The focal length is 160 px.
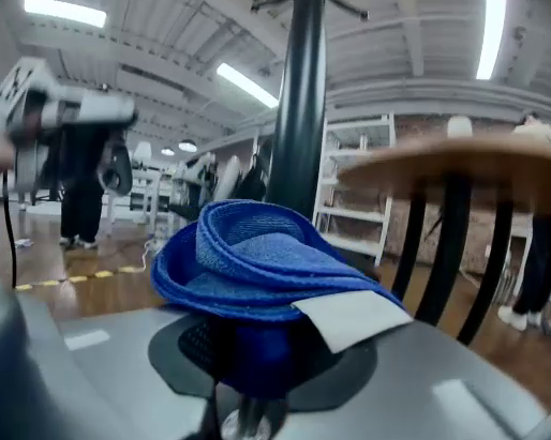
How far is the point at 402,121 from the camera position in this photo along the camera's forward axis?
5.973ft

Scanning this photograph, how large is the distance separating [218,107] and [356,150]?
3228 mm

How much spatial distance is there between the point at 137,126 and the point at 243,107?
4.22 metres

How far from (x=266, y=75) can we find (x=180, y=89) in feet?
6.11

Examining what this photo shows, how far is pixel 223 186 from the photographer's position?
0.94 m

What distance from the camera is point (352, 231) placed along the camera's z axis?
233.3 cm

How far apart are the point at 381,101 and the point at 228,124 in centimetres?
366.4

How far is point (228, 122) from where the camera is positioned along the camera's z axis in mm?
3861

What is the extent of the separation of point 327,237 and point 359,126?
154.6 centimetres

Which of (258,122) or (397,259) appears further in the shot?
(258,122)

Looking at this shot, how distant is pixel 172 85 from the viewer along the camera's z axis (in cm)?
211.3

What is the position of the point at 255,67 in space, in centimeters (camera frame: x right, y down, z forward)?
(-30.6, -250.6, 203.2)

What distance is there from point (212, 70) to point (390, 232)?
3.88 metres

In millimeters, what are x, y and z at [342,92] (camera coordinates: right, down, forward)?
(1037, -1919, 1960)

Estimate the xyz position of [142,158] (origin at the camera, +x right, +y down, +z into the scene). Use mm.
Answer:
(-1565, -707, 1485)

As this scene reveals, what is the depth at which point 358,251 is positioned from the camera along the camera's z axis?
5.724ft

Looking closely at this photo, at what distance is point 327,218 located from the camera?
2.54 meters

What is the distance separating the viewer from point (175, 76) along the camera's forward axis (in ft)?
6.27

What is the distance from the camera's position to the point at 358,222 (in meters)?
2.28
